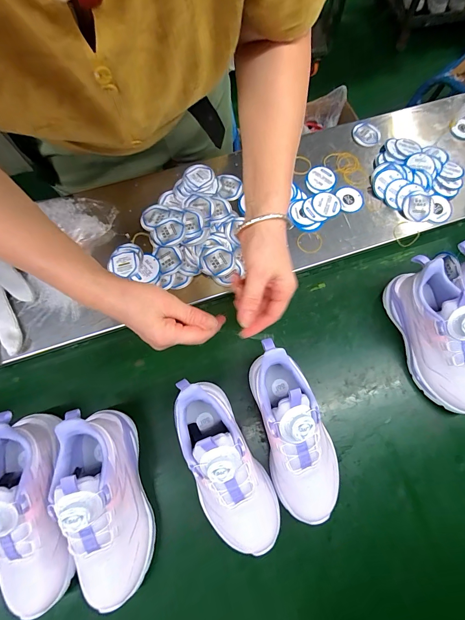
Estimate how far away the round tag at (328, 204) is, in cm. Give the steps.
Edges: (312, 204), (340, 204)
Physical size parallel to the image plane ≈ 4.7 cm
Apparent size = 340 - 312 = 28 px
Focal length ≈ 310 px
Distance from the camera = focal length × physical size / apparent size = 310 × 4.7 / 28 = 52.0 cm
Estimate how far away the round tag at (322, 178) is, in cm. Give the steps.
Edges: (305, 179), (336, 179)
Physical size parallel to the image plane ≈ 5.2 cm
Apparent size = 336 - 305 = 31 px
Distance from the camera = focal length × physical size / apparent size = 310 × 5.2 / 31 = 52.0 cm
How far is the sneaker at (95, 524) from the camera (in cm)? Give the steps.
Edges: (77, 409), (116, 610)
Physical size parallel to the image plane ≈ 23.2 cm
Apparent size = √((116 - 77)² + (610 - 409)²) = 205 px
Distance from the camera = focal length × physical size / apparent size = 310 × 23.2 / 205 = 35.1 cm
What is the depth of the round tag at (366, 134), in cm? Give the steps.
Edges: (351, 134), (380, 134)
Physical size parallel to the image plane ≈ 5.1 cm
Apparent size = 380 - 351 = 29 px
Distance from the camera = focal length × physical size / apparent size = 310 × 5.1 / 29 = 54.5 cm
